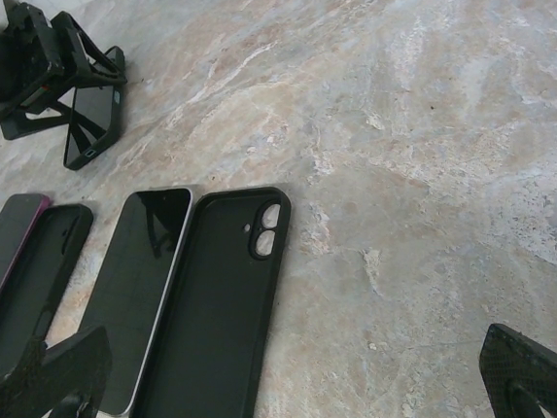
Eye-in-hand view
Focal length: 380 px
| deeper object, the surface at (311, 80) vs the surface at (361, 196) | the surface at (311, 80) |
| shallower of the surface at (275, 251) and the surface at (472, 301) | the surface at (472, 301) |
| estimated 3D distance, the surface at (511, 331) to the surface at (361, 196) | 135mm |
